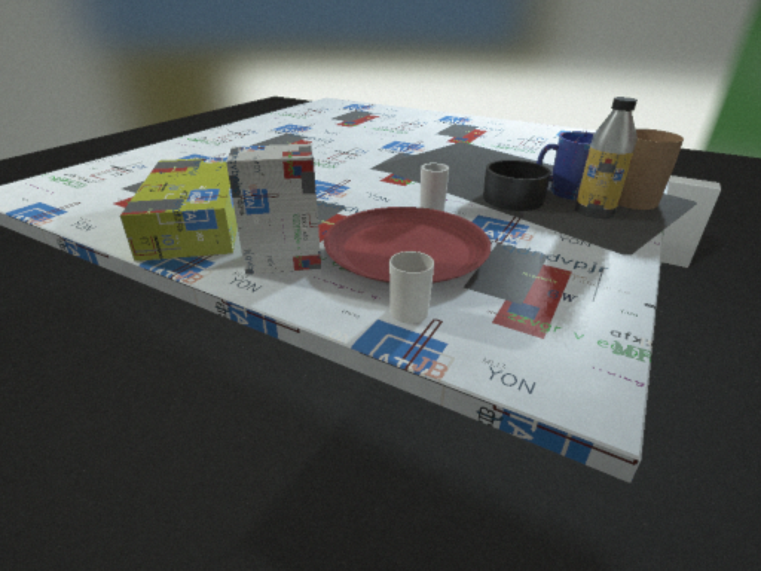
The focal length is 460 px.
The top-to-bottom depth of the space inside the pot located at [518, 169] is 5 cm.
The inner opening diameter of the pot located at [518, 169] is 9 cm.
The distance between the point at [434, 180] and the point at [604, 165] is 24 cm.
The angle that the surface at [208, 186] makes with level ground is 0°.
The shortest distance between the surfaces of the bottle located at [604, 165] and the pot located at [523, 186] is 5 cm.
